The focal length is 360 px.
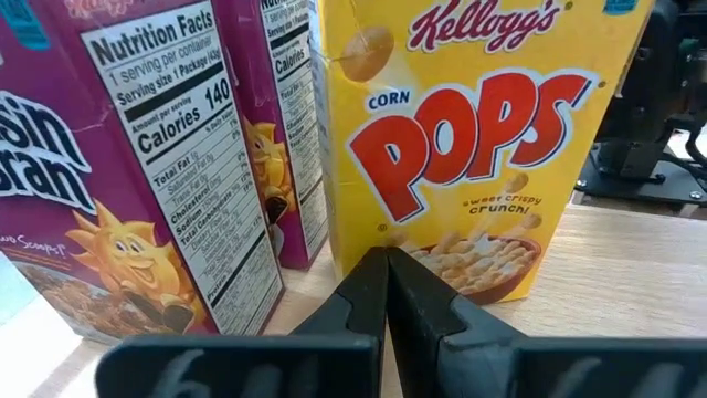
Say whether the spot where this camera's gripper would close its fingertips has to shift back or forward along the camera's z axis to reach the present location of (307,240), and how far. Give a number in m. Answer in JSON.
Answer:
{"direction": "forward", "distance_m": 0.041}

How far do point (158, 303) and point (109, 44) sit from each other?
0.226 feet

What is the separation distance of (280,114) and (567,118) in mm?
82

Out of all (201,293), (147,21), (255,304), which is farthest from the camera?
(255,304)

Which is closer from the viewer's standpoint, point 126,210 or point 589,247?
point 126,210

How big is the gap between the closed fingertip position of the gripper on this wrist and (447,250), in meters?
0.020

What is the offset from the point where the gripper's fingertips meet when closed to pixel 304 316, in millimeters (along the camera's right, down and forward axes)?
(-31, 27, 33)

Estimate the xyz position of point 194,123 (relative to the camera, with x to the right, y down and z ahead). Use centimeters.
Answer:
(-3.9, -1.9, 8.6)

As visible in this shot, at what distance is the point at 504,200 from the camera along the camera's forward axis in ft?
0.343

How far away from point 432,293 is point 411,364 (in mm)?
16

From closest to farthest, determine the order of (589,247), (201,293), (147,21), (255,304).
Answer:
(147,21) < (201,293) < (255,304) < (589,247)

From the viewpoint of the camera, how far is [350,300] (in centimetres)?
7.0

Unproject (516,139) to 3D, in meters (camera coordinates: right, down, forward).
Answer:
(0.041, -0.016, 0.092)

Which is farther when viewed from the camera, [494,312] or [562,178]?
[494,312]

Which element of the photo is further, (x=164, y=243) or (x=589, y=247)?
(x=589, y=247)

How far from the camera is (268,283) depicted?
0.446ft

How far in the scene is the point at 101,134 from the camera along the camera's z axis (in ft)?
0.225

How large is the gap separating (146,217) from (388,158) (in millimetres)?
59

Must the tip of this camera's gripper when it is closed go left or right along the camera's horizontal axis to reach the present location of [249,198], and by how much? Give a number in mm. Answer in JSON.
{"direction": "left", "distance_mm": 44}

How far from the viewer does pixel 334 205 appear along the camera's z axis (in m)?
0.104

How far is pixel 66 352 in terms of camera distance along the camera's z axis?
135mm

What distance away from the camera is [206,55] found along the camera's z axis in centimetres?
8.6

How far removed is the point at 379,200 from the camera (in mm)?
101

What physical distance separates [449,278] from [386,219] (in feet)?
0.120

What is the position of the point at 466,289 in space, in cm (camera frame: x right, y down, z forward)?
(4.0, 3.2, 12.9)

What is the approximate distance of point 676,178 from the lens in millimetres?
398

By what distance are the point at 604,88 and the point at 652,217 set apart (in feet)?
0.436
